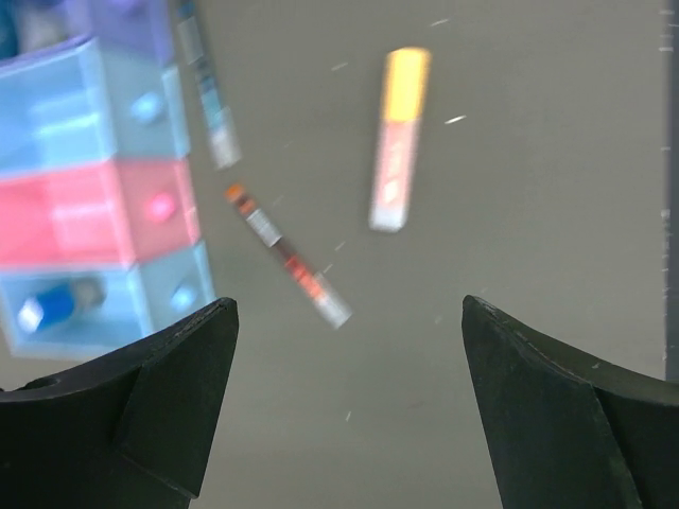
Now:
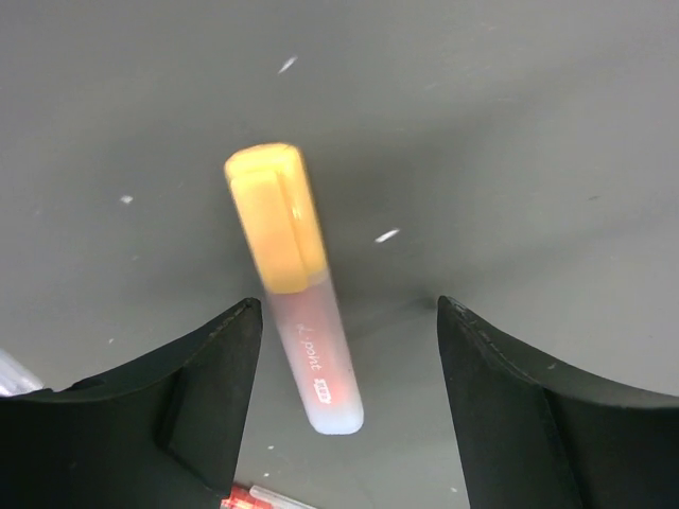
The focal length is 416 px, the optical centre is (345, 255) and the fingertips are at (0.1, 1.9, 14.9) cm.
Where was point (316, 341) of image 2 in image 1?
[399, 153]
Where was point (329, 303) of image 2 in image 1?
[414, 135]
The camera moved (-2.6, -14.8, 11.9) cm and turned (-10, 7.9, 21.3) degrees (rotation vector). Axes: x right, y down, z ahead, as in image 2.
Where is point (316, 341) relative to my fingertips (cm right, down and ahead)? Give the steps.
Same point in image 1: (399, 153)
Lens distortion: small
Without the rotation = (399, 153) rotated by (10, -7.9, -21.3) degrees = (287, 71)
Disparity in y = 71 − 341 = -270 px
Pixels from centre = 71 − 255 = -184 px
Depth = (focal length × move down − pixels from centre × move ahead) ÷ disparity = (416 × (-14.8) − (-184) × 11.9) ÷ (-270) = (-6156.8 − (-2189.6)) ÷ (-270) = -3967.2 ÷ (-270) = 14.7 cm
Right of the camera = (x − centre x) × depth ÷ focal length = (316 − 345) × 14.7 ÷ 416 = -1.0 cm
Down from the camera = (y − centre y) × depth ÷ focal length = (341 − 255) × 14.7 ÷ 416 = 3.0 cm
Offset = (right, down, depth) − fingertips = (-1.0, 3.0, 14.7) − (0.1, 1.9, 14.9) = (-1.1, 1.1, -0.2) cm
Between the fingers? yes
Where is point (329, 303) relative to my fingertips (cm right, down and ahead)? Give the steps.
Same point in image 1: (414, 135)
Lens distortion: small
Without the rotation = (414, 135) rotated by (10, -7.9, -21.3) degrees = (295, 46)
Disparity in y = 46 − 303 = -257 px
Pixels from centre = 46 − 255 = -209 px
Depth = (focal length × move down − pixels from centre × move ahead) ÷ disparity = (416 × (-14.8) − (-209) × 11.9) ÷ (-257) = (-6156.8 − (-2487.1)) ÷ (-257) = -3669.7 ÷ (-257) = 14.3 cm
Right of the camera = (x − centre x) × depth ÷ focal length = (329 − 345) × 14.3 ÷ 416 = -0.6 cm
Down from the camera = (y − centre y) × depth ÷ focal length = (303 − 255) × 14.3 ÷ 416 = 1.7 cm
Offset = (right, down, depth) − fingertips = (-0.6, 1.7, 14.3) − (0.1, 1.9, 14.9) = (-0.7, -0.2, -0.6) cm
Between the fingers? yes
